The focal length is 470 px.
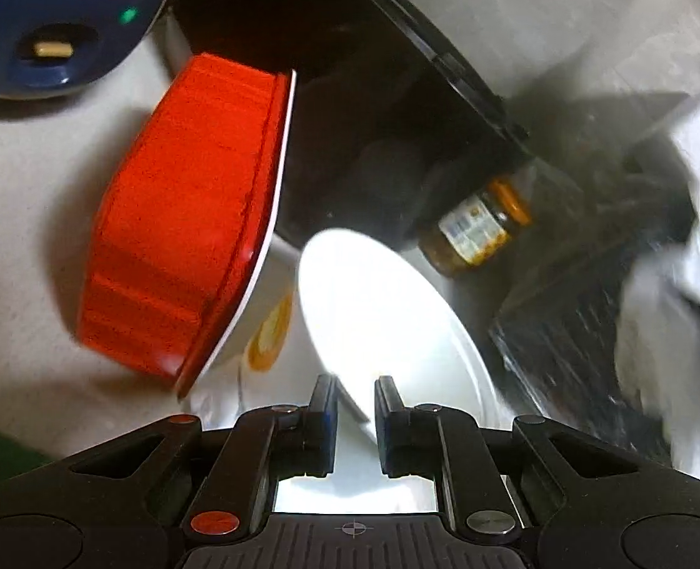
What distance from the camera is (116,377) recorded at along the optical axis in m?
0.195

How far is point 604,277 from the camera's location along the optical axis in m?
0.375

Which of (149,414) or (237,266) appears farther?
(149,414)

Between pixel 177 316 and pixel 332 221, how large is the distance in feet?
0.589

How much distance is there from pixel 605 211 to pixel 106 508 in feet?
1.492

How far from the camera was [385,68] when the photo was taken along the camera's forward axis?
0.256m

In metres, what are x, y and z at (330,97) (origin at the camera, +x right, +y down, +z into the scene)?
(-0.012, -0.115, 0.275)

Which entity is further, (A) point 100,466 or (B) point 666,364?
(B) point 666,364

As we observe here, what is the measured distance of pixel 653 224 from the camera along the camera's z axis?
0.343 metres

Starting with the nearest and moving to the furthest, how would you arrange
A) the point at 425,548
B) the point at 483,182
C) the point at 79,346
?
the point at 425,548, the point at 79,346, the point at 483,182

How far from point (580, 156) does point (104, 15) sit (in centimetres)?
54.4

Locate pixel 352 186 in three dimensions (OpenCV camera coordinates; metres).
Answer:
(0.001, -0.064, 0.301)

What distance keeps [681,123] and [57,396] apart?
0.437 meters

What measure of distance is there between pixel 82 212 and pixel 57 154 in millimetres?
45

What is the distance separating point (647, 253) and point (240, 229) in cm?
35.7

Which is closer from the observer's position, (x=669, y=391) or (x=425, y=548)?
(x=425, y=548)

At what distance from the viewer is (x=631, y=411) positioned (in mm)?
377

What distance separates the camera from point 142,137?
15.5 centimetres

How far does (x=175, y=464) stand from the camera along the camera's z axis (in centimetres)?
7.7

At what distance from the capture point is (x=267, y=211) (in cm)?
15.1

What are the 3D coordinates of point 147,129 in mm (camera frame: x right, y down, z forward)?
(-77, -58, 160)

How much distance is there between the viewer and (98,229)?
0.137 meters

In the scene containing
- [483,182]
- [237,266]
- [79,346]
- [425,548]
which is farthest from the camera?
[483,182]
